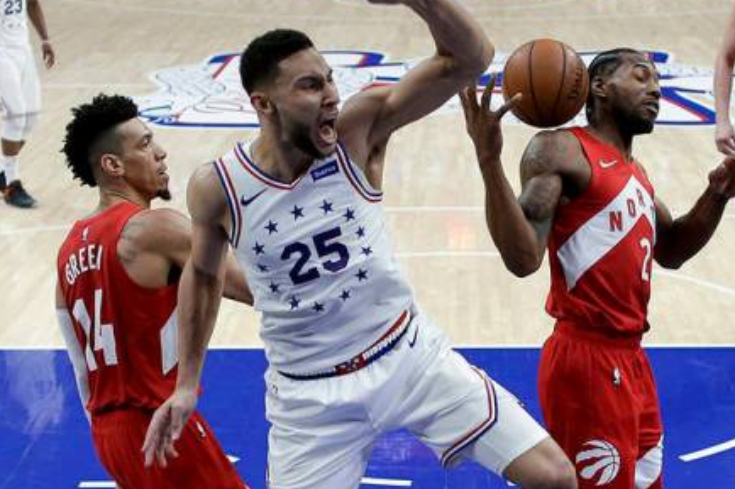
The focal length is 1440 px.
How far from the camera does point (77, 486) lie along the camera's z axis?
5.87 meters

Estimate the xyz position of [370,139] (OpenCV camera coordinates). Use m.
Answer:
(0.01, -0.29, 4.00)

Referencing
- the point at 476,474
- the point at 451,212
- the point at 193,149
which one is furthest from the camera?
the point at 193,149

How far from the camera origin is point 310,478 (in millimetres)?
3917

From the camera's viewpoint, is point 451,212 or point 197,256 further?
point 451,212

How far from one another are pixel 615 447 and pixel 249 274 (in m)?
1.22

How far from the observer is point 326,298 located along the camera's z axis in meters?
3.88

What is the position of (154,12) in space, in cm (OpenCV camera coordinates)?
(-283, -309, 1929)

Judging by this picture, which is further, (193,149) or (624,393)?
(193,149)

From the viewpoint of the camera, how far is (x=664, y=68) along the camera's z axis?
14493 millimetres

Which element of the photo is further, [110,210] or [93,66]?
[93,66]

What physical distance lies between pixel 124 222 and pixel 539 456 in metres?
1.33

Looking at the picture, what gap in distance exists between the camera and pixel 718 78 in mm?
7055

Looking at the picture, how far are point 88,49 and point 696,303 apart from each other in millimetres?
10066

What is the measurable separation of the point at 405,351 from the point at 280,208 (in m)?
0.53

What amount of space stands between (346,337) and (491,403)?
0.45 m

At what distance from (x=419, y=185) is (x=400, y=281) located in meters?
6.38

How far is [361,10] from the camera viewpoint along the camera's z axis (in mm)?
18872

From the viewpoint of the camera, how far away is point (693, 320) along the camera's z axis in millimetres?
7683

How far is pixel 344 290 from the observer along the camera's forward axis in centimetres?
389

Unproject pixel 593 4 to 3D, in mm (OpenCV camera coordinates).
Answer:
(3058, -3253, 19399)

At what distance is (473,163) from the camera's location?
11.0 meters

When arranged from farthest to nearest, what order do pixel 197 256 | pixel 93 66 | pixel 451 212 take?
pixel 93 66 → pixel 451 212 → pixel 197 256
